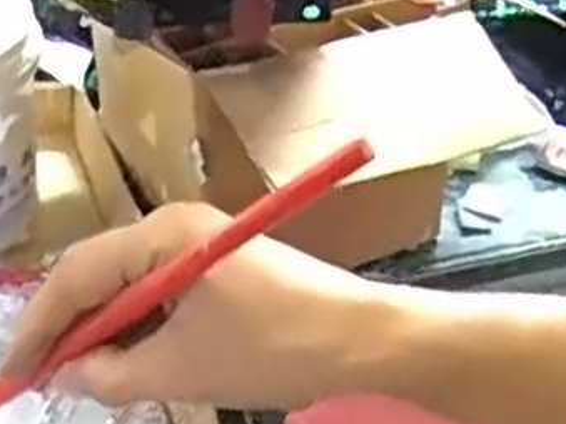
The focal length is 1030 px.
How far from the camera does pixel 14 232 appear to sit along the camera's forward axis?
55.1 cm

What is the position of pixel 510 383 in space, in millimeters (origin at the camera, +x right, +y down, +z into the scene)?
(77, 58, 351)

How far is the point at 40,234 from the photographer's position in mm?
581

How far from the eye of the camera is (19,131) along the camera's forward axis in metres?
0.53

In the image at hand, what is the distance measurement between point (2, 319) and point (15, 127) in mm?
102

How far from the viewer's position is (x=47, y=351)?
0.37 metres

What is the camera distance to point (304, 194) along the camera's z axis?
1.042 feet

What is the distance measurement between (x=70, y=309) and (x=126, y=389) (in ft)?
0.12

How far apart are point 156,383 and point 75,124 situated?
1.078 ft

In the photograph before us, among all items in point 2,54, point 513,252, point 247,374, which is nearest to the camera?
point 247,374

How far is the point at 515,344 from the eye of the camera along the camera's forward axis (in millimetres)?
348

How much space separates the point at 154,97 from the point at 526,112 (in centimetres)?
17.8

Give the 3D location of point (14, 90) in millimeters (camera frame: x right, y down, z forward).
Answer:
(-134, -60, 508)

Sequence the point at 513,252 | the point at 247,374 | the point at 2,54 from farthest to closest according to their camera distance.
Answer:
the point at 513,252
the point at 2,54
the point at 247,374

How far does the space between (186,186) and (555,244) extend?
0.21 m

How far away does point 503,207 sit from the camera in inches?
23.39

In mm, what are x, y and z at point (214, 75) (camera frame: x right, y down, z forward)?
(-29, -57, 429)

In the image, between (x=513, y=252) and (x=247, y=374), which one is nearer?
(x=247, y=374)

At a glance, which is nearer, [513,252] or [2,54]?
[2,54]

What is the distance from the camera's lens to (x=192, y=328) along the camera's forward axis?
0.34 metres

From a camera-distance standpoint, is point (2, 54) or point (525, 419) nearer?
point (525, 419)

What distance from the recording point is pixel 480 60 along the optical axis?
0.47 meters

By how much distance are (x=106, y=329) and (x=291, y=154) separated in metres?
0.11
